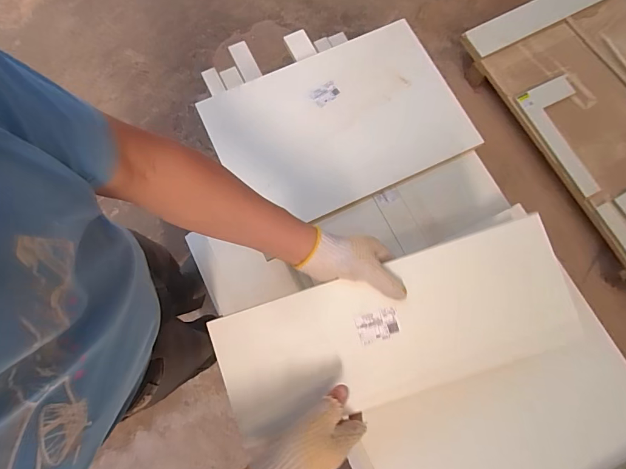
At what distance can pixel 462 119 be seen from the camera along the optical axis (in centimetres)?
74.4

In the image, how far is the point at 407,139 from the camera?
0.740 meters

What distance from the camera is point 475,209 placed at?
0.716 m

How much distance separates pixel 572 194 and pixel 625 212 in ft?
0.570

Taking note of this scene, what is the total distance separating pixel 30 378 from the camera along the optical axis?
0.784ft

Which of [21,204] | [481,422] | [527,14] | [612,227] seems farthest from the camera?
[527,14]

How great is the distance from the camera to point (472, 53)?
1571 mm

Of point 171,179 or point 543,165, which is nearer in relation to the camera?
point 171,179

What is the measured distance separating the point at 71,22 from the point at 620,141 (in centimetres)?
235.1

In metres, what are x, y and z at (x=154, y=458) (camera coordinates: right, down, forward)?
(-0.549, 0.775, 1.292)

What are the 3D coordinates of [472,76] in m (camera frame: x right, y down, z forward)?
(0.689, -0.688, 1.638)

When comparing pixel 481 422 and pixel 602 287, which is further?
pixel 602 287

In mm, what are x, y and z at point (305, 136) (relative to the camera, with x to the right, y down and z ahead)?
(-15, -195, 744)

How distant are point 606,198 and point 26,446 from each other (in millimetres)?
1683

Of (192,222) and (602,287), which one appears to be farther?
(602,287)

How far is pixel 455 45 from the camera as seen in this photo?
1684 millimetres

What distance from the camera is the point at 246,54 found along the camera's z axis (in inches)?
39.88

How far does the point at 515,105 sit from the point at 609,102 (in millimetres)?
344

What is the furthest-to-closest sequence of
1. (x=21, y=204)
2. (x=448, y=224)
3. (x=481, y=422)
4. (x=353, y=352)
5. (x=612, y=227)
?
(x=612, y=227)
(x=448, y=224)
(x=481, y=422)
(x=353, y=352)
(x=21, y=204)

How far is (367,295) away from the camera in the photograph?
513 mm

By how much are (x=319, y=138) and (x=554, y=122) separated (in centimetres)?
114.3

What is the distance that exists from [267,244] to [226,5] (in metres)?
1.714

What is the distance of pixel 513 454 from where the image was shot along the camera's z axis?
58.8cm
